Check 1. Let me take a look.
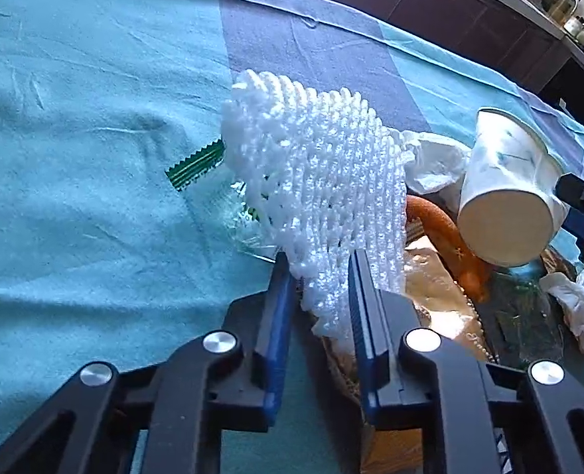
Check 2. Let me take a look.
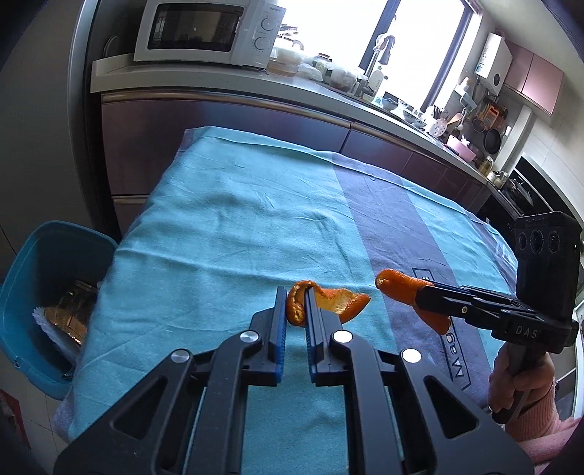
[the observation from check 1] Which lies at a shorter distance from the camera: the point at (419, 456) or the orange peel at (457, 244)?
The point at (419, 456)
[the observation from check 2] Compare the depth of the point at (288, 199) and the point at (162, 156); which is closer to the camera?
The point at (288, 199)
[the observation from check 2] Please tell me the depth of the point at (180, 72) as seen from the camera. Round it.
About 36 cm
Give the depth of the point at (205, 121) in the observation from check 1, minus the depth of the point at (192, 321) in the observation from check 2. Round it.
7 cm
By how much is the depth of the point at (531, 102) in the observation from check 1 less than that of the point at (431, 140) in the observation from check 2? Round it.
38 cm
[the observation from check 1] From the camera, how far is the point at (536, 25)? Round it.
About 108 cm
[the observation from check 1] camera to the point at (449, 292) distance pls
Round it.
About 17 cm
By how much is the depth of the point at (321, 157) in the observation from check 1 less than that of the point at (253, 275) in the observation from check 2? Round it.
5 cm
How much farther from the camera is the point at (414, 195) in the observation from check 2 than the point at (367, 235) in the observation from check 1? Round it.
29 cm
